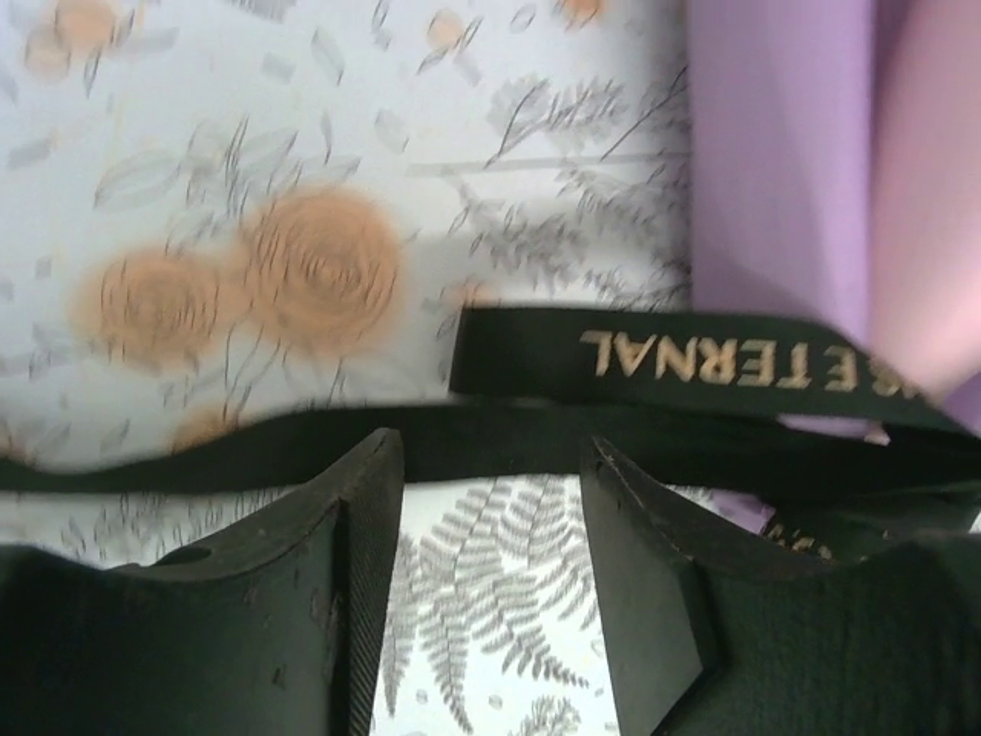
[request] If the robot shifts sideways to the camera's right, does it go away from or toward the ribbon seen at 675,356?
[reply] toward
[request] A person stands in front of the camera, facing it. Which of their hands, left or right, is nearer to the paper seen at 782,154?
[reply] left
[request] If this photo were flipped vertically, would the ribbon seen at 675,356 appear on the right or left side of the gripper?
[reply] right
